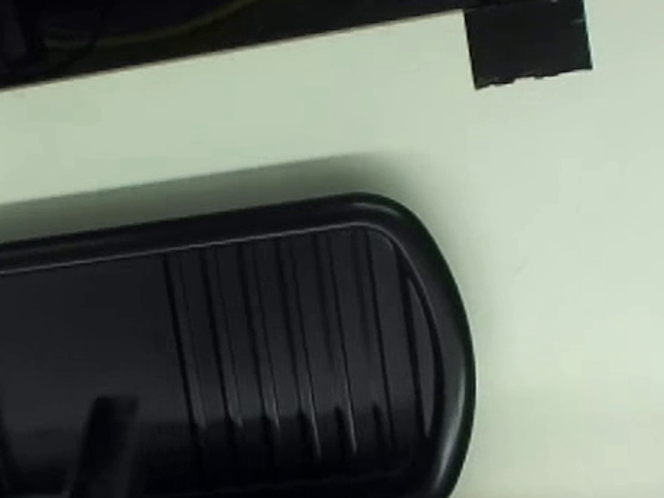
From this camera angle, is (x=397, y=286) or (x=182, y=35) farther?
(x=182, y=35)

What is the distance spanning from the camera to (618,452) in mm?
509

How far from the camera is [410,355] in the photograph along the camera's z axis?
0.496 metres

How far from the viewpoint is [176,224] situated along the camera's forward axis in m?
0.467

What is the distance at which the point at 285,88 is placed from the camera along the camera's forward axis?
19.01 inches

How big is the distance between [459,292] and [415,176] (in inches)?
2.24

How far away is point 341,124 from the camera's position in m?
0.485

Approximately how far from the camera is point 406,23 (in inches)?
18.82

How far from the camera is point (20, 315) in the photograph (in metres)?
0.498

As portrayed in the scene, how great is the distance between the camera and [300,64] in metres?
0.481

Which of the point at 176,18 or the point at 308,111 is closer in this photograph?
the point at 308,111

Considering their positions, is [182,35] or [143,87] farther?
[182,35]

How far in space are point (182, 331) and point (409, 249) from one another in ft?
0.378

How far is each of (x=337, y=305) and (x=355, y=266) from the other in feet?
0.068

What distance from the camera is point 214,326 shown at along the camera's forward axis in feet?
1.633

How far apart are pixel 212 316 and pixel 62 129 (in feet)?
0.369

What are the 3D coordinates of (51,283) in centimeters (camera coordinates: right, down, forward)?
(-13.4, 1.6, 49.5)

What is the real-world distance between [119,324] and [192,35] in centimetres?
90.1

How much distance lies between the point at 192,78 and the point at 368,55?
80mm

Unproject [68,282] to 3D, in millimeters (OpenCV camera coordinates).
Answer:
(-126, 16, 495)

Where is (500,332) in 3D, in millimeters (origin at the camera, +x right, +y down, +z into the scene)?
(77, 39, 500)
